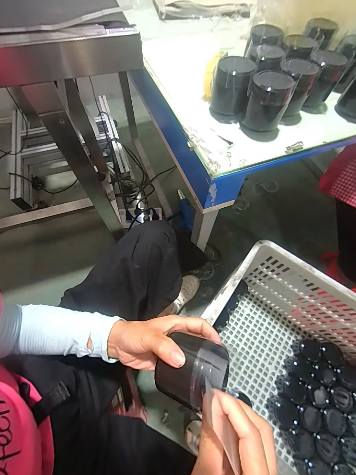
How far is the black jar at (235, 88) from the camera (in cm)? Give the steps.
Edges: (239, 56), (222, 121)
True size ≈ 11.8 cm
Apparent size = √((239 − 222)² + (121 − 56)²) = 67 px
Focal length ≈ 200 px
Distance from the camera = focal length × true size ÷ apparent size = 200 × 11.8 ÷ 67 = 35.2 cm
